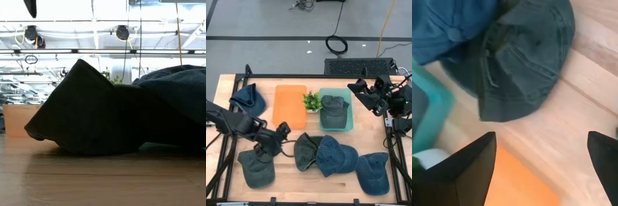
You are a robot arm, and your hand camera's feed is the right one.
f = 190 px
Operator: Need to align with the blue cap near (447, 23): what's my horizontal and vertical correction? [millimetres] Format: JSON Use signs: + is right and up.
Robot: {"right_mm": -106, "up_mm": 73}
